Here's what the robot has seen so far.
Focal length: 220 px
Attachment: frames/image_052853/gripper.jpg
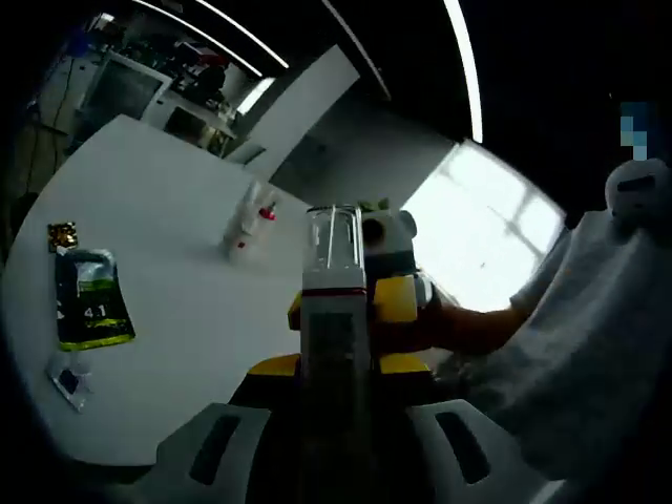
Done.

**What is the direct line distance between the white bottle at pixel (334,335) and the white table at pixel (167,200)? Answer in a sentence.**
It's about 550 mm.

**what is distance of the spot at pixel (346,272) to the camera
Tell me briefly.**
96 mm from the camera.

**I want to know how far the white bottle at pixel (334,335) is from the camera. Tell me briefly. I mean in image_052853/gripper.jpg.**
About 88 mm.

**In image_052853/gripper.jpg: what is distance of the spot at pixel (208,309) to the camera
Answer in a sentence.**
I'd say 304 mm.

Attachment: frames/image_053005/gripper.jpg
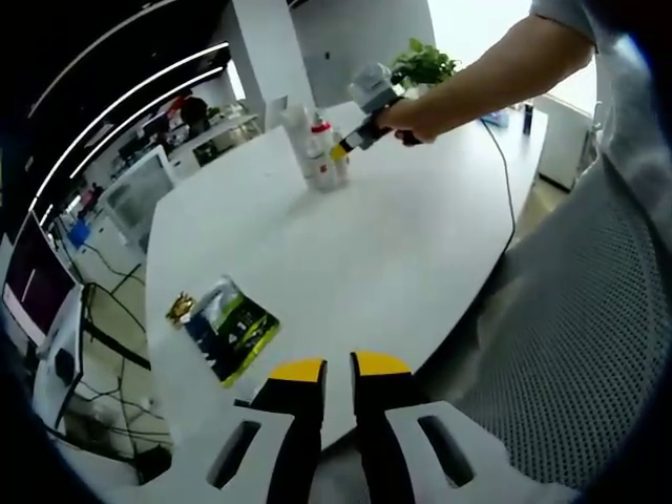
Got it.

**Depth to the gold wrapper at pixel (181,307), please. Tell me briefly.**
312 mm or so.

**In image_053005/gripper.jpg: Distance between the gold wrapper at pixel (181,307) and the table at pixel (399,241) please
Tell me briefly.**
Close to 382 mm.

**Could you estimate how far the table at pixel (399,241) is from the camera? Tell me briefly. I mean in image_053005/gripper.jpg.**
Around 316 mm.

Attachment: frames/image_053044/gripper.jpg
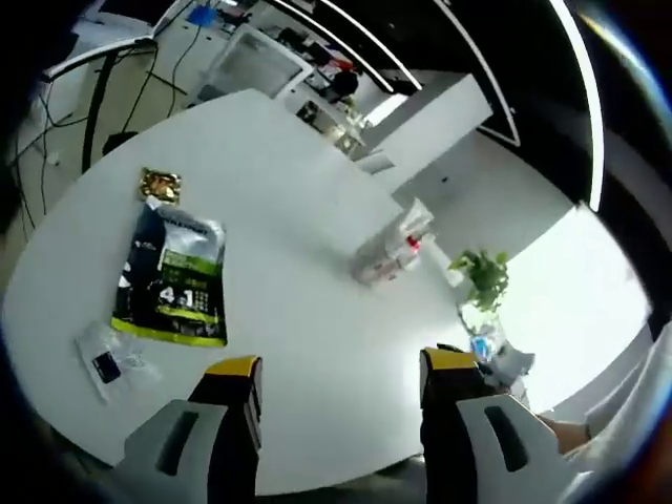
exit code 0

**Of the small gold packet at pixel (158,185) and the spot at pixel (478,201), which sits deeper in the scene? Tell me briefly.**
Probably the spot at pixel (478,201).

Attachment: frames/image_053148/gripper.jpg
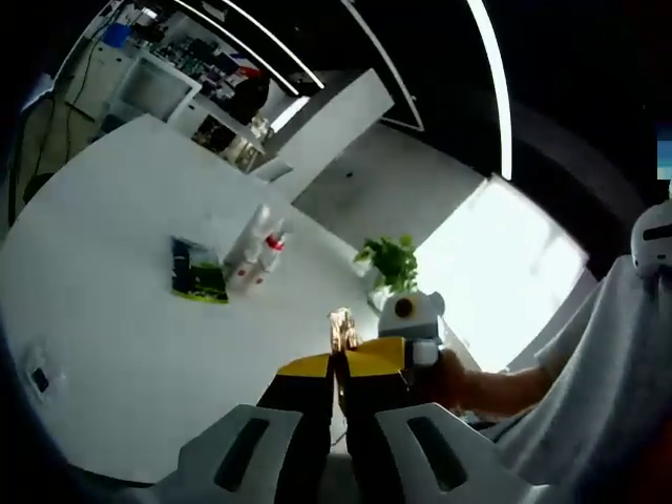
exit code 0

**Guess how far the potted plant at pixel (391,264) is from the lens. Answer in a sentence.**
The camera is 1176 mm from the potted plant at pixel (391,264).

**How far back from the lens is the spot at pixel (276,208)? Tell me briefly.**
1053 mm from the camera.

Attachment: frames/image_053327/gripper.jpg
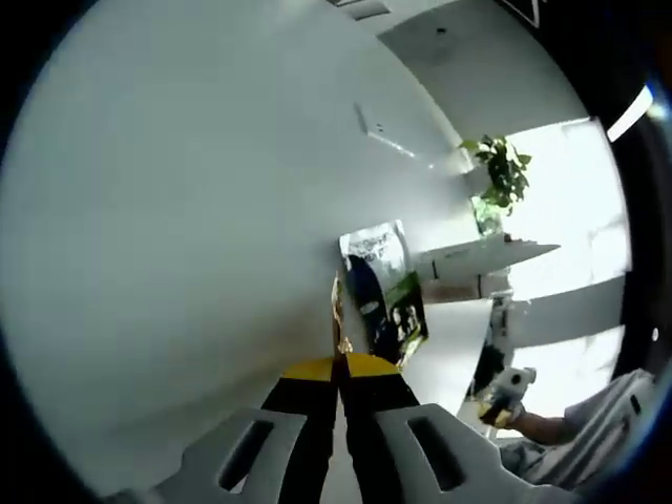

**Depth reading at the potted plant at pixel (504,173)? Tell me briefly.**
Approximately 764 mm.

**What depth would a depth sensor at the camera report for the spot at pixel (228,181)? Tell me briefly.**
Estimated at 118 mm.

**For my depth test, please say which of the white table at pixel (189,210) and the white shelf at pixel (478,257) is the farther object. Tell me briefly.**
the white shelf

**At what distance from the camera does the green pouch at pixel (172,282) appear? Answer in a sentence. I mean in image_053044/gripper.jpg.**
It's 170 mm away.

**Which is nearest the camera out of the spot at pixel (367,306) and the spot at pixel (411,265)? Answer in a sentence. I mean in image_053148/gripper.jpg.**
The nearer one is the spot at pixel (367,306).

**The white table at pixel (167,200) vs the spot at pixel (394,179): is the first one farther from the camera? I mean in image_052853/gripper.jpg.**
nope

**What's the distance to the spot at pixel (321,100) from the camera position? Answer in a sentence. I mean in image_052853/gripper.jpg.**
The camera is 2657 mm from the spot at pixel (321,100).

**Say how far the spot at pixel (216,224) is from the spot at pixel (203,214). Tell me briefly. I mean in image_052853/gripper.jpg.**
Looks like 46 mm.

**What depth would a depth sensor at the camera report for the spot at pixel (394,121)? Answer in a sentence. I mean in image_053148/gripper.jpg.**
It's roughly 3443 mm from the lens.

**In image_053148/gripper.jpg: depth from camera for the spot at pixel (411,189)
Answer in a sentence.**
It's 2991 mm away.

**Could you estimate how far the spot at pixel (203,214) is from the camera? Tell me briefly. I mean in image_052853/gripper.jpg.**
About 495 mm from the camera.

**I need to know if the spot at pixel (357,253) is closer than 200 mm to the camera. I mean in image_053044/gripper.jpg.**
nope

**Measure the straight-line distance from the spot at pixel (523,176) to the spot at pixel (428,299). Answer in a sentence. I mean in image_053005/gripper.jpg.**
That's roughly 433 mm.

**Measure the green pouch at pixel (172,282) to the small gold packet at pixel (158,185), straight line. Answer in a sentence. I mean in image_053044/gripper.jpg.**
It comes to 139 mm.

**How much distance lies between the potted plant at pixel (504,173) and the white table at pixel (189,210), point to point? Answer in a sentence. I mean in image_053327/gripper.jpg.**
I get 1113 mm.

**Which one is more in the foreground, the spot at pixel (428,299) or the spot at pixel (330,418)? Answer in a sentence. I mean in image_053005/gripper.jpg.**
The spot at pixel (330,418) is closer.

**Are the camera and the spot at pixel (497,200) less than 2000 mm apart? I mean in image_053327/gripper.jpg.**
yep

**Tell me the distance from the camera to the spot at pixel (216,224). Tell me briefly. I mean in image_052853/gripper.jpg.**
Around 518 mm.

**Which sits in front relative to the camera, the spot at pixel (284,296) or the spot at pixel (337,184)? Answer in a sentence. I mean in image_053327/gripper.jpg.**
The spot at pixel (284,296) is the nearer one.

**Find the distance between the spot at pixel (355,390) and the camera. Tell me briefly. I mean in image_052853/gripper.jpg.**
Somewhere near 79 mm.

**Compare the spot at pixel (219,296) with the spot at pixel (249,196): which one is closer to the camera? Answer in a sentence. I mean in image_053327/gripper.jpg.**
The spot at pixel (219,296) is closer.

